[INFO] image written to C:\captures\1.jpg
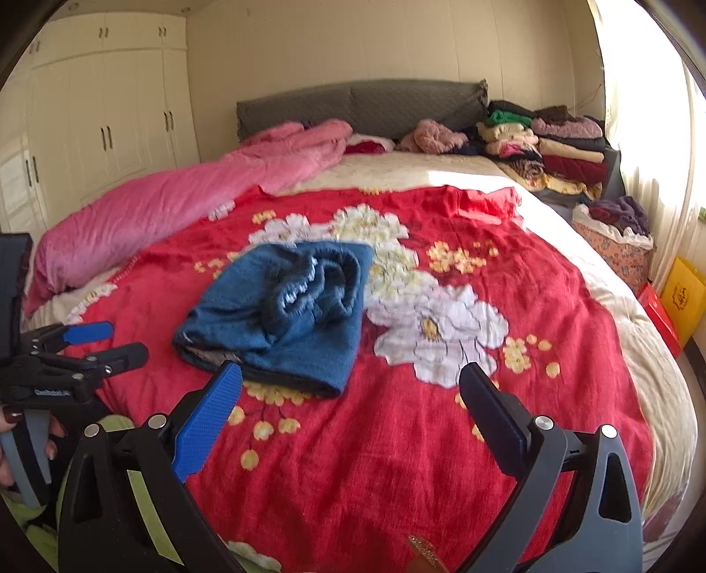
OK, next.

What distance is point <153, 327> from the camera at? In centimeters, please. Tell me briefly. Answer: The distance from the camera to point <153, 327> is 29.2cm.
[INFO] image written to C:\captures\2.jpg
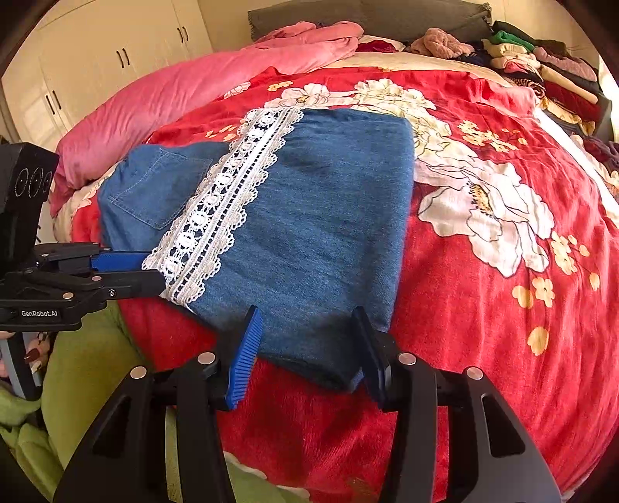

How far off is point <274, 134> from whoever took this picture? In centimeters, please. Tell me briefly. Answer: In this image, the depth of point <274, 134> is roughly 19.5cm.
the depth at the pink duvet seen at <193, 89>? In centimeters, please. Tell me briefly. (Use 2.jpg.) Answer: The distance from the camera to the pink duvet seen at <193, 89> is 48.3cm.
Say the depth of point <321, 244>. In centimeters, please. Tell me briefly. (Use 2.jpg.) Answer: The distance from the camera to point <321, 244> is 14.0cm.
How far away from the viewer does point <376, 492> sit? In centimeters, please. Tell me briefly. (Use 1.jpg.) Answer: The depth of point <376, 492> is 14.6cm.
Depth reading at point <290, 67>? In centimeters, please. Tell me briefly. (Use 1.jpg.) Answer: In camera coordinates, point <290, 67> has a depth of 180.9cm.
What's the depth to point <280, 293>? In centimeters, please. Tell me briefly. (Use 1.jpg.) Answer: Point <280, 293> lies at roughly 23.1cm from the camera.
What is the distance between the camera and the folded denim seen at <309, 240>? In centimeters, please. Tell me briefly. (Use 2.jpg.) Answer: The folded denim seen at <309, 240> has a depth from the camera of 14.2cm.
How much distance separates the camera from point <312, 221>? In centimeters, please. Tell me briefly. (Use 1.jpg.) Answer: Relative to the camera, point <312, 221> sits at a depth of 52.0cm.
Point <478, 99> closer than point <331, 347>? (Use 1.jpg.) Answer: no
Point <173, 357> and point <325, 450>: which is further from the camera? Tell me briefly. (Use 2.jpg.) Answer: Out of point <173, 357> and point <325, 450>, the one further from the camera is point <173, 357>.
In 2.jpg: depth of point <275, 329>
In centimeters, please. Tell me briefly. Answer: Point <275, 329> sits 12.1cm from the camera.
